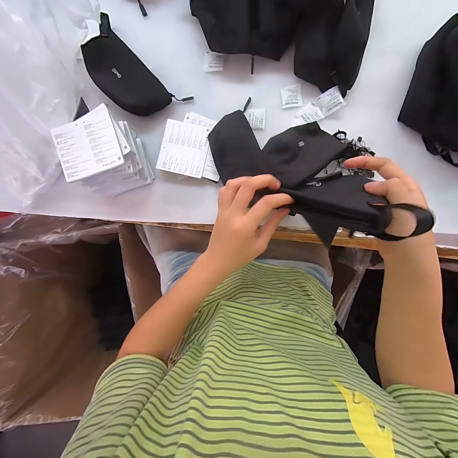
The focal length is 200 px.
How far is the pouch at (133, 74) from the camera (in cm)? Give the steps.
Opposite edges: (100, 12), (192, 100)
True span ≈ 25.0 cm
Span in the image = √((192 − 100)² + (100 − 12)²) = 127 px
Depth = focal length × true span ÷ span in the image = 200 × 25.0 ÷ 127 = 39.4 cm
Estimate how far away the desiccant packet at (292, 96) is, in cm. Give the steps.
Opposite edges: (290, 85), (292, 107)
True span ≈ 4.3 cm
Span in the image = √((292 − 290)² + (107 − 85)²) = 22 px
Depth = focal length × true span ÷ span in the image = 200 × 4.3 ÷ 22 = 39.1 cm
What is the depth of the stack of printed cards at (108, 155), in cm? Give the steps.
Opposite edges: (89, 111), (120, 194)
True span ≈ 16.3 cm
Span in the image = √((120 − 89)² + (194 − 111)²) = 89 px
Depth = focal length × true span ÷ span in the image = 200 × 16.3 ÷ 89 = 36.6 cm
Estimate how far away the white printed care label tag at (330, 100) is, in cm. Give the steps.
Opposite edges: (318, 107), (341, 94)
True span ≈ 5.0 cm
Span in the image = √((341 − 318)² + (107 − 94)²) = 26 px
Depth = focal length × true span ÷ span in the image = 200 × 5.0 ÷ 26 = 38.5 cm
